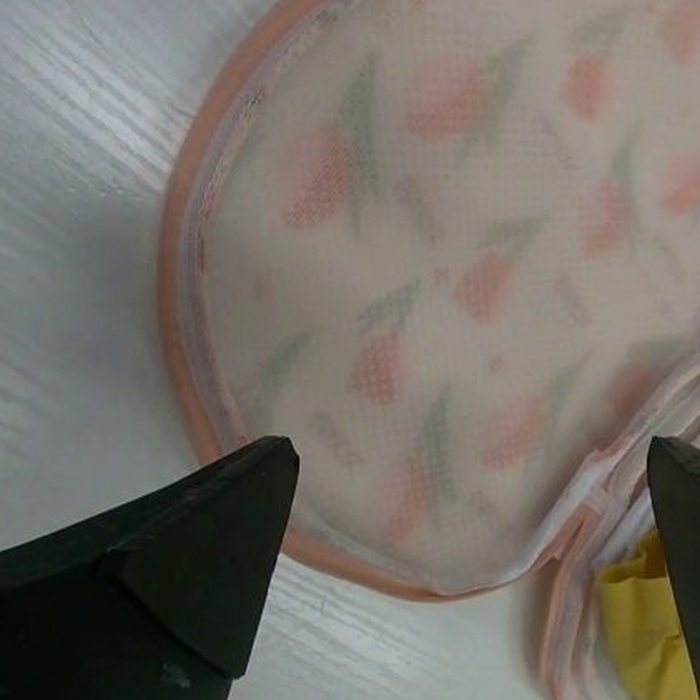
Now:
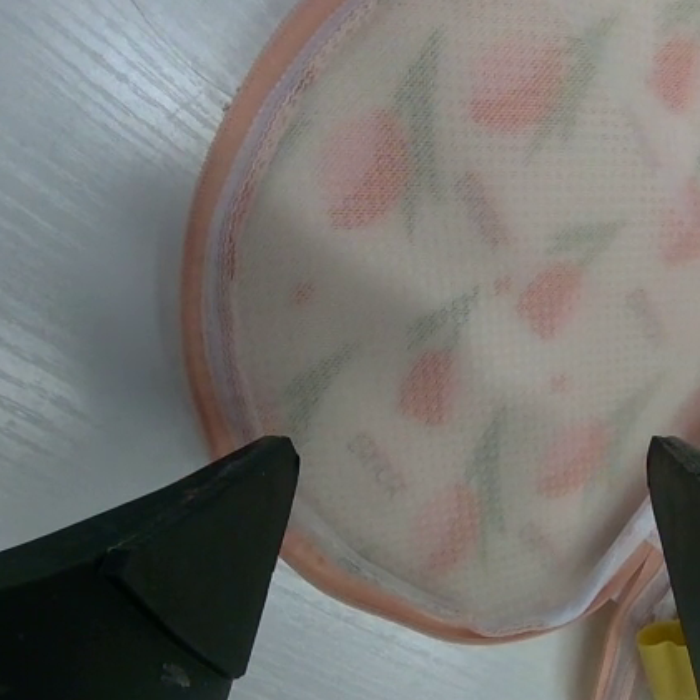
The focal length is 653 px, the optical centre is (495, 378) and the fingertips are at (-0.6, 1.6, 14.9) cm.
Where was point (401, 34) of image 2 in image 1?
[342, 56]
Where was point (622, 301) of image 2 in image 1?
[550, 288]
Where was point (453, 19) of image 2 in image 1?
[386, 43]
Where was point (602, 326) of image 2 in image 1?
[533, 311]
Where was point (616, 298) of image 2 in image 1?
[544, 286]
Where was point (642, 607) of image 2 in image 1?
[582, 563]
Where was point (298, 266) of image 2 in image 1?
[258, 262]
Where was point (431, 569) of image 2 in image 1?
[390, 535]
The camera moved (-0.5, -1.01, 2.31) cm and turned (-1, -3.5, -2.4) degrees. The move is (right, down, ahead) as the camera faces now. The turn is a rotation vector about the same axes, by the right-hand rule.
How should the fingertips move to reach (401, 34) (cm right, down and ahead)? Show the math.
Match in image 1: (342, 56)
Lens distortion: small
Corrected for the turn = (342, 56) rotated by (1, 3.5, 2.4) degrees = (396, 40)
Parallax in y = 40 - 34 = 6 px, too small to triangulate
Estimated depth: about 15.2 cm
Right of the camera = (x - centre x) * depth / focal length = (401 - 495) * 15.2 / 653 = -2.2 cm
Down from the camera = (y - centre y) * depth / focal length = (34 - 378) * 15.2 / 653 = -8.0 cm
From the fingertips = (right, down, depth) - fingertips = (-2.2, -8.0, 15.2) - (-0.6, 1.6, 14.9) = (-1.6, -9.6, 0.3) cm
Is that point where the fingertips would close? no
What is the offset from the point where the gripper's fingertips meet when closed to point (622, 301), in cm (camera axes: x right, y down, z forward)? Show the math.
Match in image 1: (550, 288)
Lens distortion: small
Corrected for the turn = (550, 288) rotated by (1, 3.5, 2.4) degrees = (595, 279)
Parallax in x = 595 - 622 = -27 px
Pixels from centre = 595 - 495 = 100 px
Depth = (focal length * move right - pixels from centre * move ahead) / parallax = (653 * (-0.5) - 100 * 2.31) / (-27) = (-326.5 - 231) / (-27) = -557.5 / (-27) = 20.6 cm
Right of the camera = (x - centre x) * depth / focal length = (622 - 495) * 20.6 / 653 = 4.0 cm
Down from the camera = (y - centre y) * depth / focal length = (301 - 378) * 20.6 / 653 = -2.4 cm
From the fingertips = (right, down, depth) - fingertips = (4.0, -2.4, 20.6) - (-0.6, 1.6, 14.9) = (4.6, -4.0, 5.7) cm
Is that point where the fingertips would close? no
